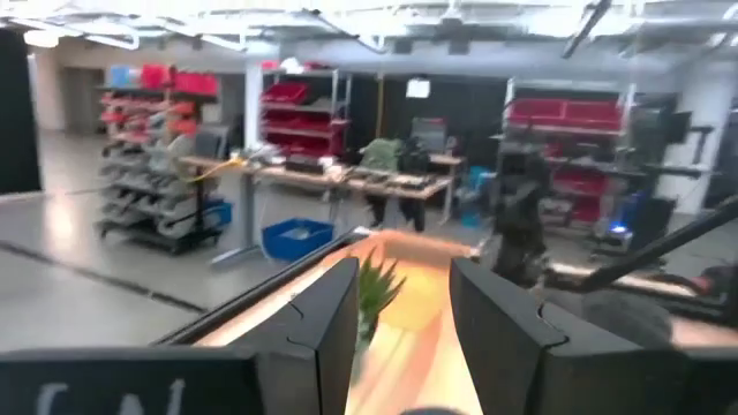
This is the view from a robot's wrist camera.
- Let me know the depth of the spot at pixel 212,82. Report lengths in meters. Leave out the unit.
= 3.05
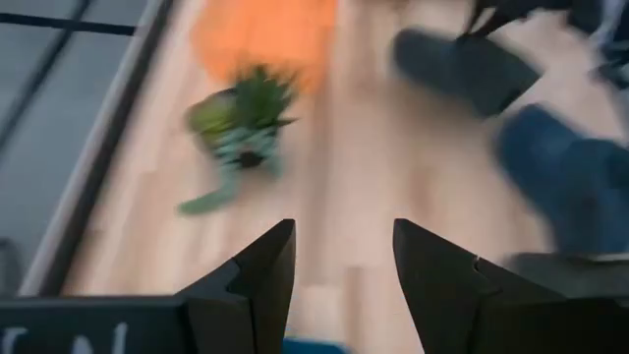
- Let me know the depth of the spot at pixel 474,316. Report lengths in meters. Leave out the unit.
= 0.06
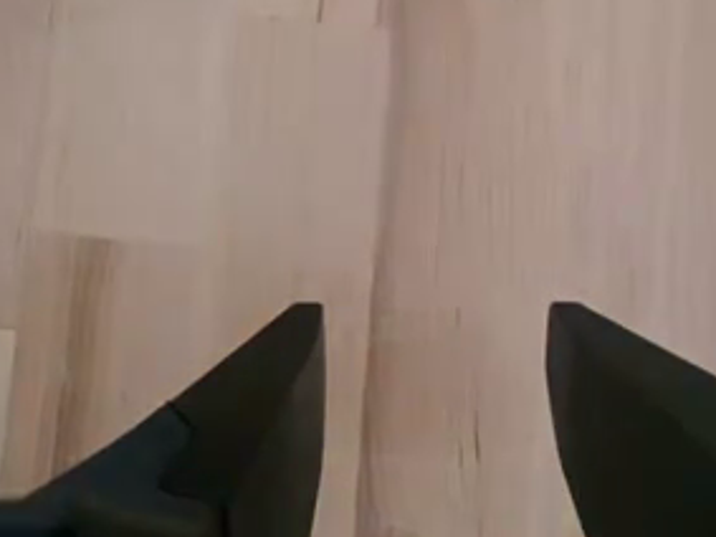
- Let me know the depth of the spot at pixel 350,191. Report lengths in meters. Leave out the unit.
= 0.23
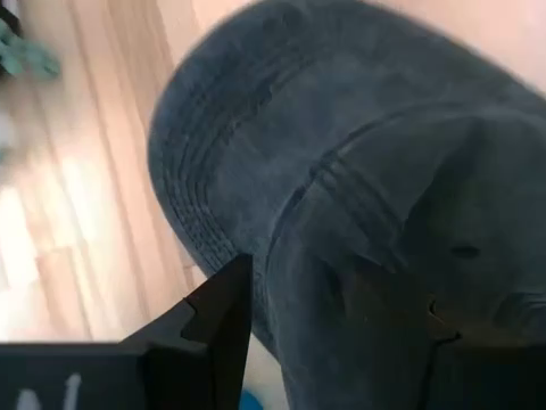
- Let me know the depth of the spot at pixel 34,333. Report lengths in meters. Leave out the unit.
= 0.22
